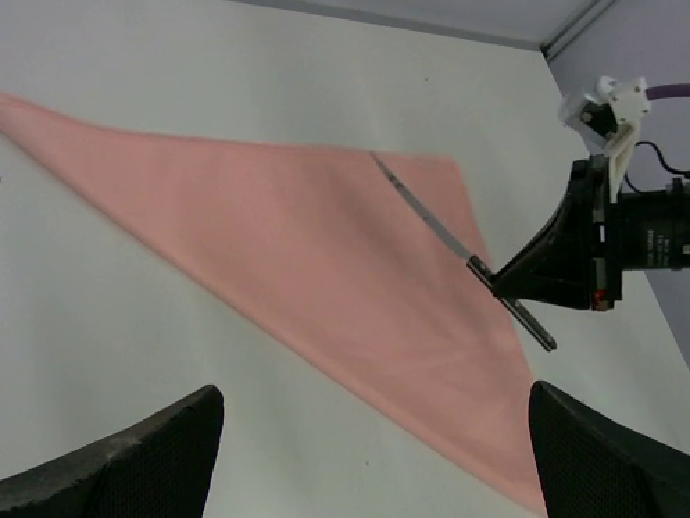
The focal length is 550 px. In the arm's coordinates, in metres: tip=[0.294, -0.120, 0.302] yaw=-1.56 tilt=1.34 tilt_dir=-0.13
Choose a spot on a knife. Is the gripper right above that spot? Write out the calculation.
Knife: pixel (476, 267)
Spot straight below the gripper: (170, 496)
Error right in the image ≈ 0.206 m
Error up in the image ≈ 0.188 m
Image right, in the arm's axes = (cos(yaw), sin(yaw)) = (cos(-1.56), sin(-1.56)) = (0.011, -1.000)
Image up, in the arm's axes = (-sin(yaw), cos(yaw)) = (1.000, 0.011)
Move = error right × image right + error up × image up = 0.206 × (0.011, -1.000) + 0.188 × (1.000, 0.011) = (0.190, -0.204) m
Goal = tip + move = (0.294, -0.120) + (0.190, -0.204) = (0.484, -0.324) m
Distance to move = √(0.190² + (-0.204)²) = 0.279 m
Lined up (within 0.02 m)? 0.279 ≥ 0.02, so no
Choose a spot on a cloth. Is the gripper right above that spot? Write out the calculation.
Cloth: pixel (299, 234)
Spot straight below the gripper: (170, 496)
Error right in the image ≈ 0.082 m
Error up in the image ≈ 0.242 m
Image right, in the arm's axes = (cos(yaw), sin(yaw)) = (cos(-1.56), sin(-1.56)) = (0.011, -1.000)
Image up, in the arm's axes = (-sin(yaw), cos(yaw)) = (1.000, 0.011)
Move = error right × image right + error up × image up = 0.082 × (0.011, -1.000) + 0.242 × (1.000, 0.011) = (0.243, -0.079) m
Goal = tip + move = (0.294, -0.120) + (0.243, -0.079) = (0.537, -0.199) m
Distance to move = √(0.243² + (-0.079)²) = 0.256 m
Lined up (within 0.02 m)? 0.256 ≥ 0.02, so no
